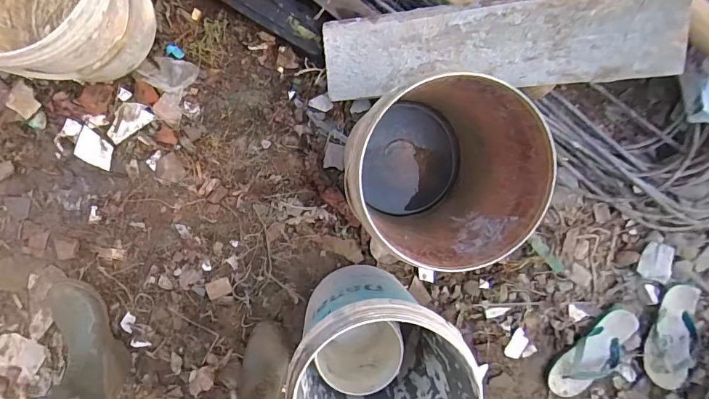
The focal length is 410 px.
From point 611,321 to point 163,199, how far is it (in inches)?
43.51

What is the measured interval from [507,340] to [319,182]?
0.597 m

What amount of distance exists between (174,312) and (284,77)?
2.004 ft

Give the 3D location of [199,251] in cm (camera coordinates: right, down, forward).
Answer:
(-36.7, 12.2, 94.9)

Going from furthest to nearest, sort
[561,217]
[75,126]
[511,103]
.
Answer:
1. [561,217]
2. [75,126]
3. [511,103]

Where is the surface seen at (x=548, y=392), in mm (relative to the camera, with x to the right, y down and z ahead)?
(473, 472, 1082)

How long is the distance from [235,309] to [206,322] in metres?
0.073

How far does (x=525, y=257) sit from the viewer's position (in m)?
1.052

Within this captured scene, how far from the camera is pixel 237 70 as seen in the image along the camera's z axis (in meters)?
0.940

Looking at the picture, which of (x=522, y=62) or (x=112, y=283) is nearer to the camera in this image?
(x=522, y=62)

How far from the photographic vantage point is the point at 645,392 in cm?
111.5

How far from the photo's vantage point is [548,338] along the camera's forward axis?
42.18 inches

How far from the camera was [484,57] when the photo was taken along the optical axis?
822 mm

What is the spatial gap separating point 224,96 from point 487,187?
612mm

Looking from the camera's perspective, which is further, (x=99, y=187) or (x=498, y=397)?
(x=498, y=397)

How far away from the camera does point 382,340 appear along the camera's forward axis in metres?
0.959

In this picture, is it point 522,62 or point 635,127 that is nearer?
point 522,62

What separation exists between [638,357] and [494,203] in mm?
658

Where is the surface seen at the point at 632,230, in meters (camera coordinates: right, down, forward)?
(0.669, 0.073, 1.068)

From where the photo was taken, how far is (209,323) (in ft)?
3.175

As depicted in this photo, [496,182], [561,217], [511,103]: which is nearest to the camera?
[511,103]

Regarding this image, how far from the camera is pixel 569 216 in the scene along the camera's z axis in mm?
1040

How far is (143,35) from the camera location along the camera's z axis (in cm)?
82.9
